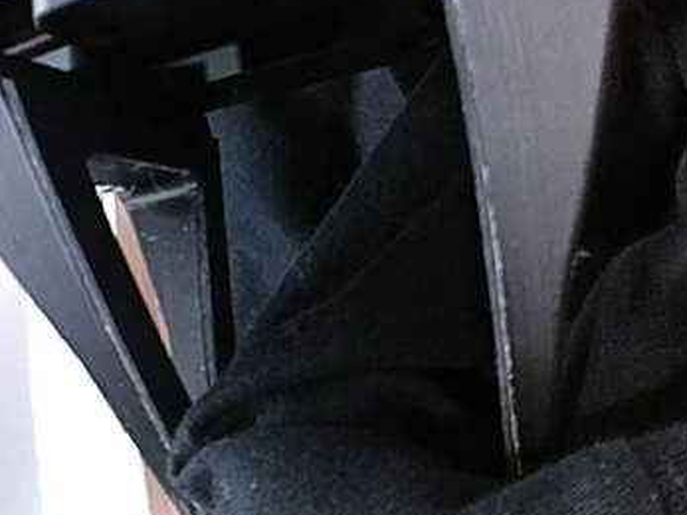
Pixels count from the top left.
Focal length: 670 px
Q1. how far away is point [321, 195] from the camera in this shot
A1. 190 millimeters

Q2. In three-dimensional space, how far apart are point [555, 149] and point [246, 480]?
A2. 49 millimeters

Q3. Which is nearest the camera out of point [226, 276] and point [533, 280]?
A3. point [533, 280]

Q4. i need the depth for point [555, 149]
A4. 67 millimeters

Q5. depth of point [246, 480]
A5. 73 millimeters

Q6. Along the viewing direction, how far away is point [98, 127]?
A6. 91 millimeters

Q7. Could you work out the distance between point [321, 195] and point [533, 280]?
A7. 121 millimeters

